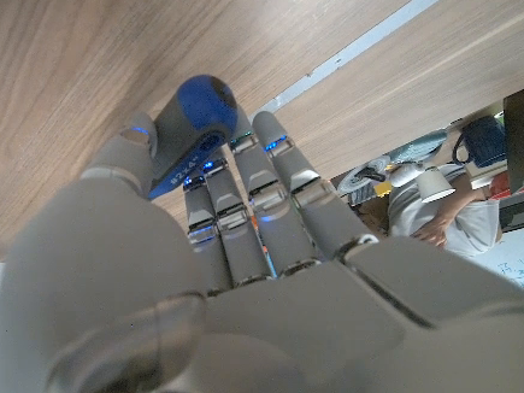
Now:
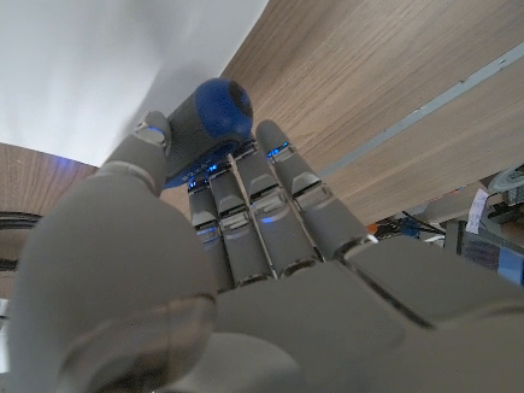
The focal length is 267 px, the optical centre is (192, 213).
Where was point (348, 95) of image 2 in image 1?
[202, 67]
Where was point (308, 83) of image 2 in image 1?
[152, 38]
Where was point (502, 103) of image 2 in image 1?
[340, 106]
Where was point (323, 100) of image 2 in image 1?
[174, 67]
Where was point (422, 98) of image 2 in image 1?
[275, 86]
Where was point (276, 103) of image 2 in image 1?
[115, 57]
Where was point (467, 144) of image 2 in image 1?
[317, 144]
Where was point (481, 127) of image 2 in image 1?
[326, 128]
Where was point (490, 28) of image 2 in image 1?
[326, 17]
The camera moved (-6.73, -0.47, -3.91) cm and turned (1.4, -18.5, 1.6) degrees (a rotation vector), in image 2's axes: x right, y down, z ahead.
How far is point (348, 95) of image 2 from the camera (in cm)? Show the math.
Match in image 1: (202, 67)
Lens distortion: small, but non-square pixels can throw off triangulation
Depth ≈ 23.4 cm
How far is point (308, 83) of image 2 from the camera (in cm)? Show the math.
Match in image 1: (152, 38)
Lens distortion: small, but non-square pixels can throw off triangulation
Depth ≈ 21.9 cm
